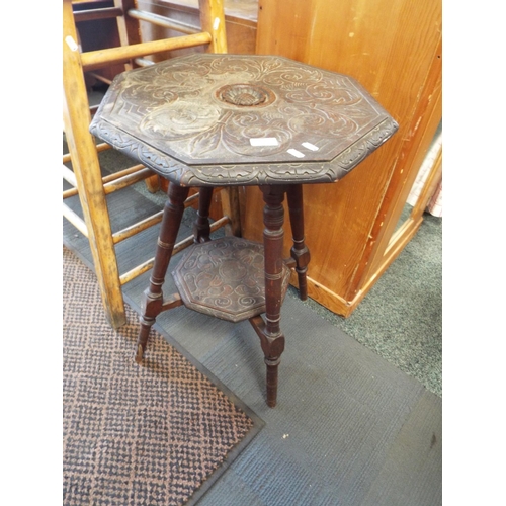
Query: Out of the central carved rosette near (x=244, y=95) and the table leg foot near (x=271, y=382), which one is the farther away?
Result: the table leg foot
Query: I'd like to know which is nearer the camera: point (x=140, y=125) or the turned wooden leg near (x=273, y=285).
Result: point (x=140, y=125)
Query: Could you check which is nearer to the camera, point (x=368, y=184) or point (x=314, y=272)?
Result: point (x=368, y=184)
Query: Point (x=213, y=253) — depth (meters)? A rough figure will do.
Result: approximately 1.18 m
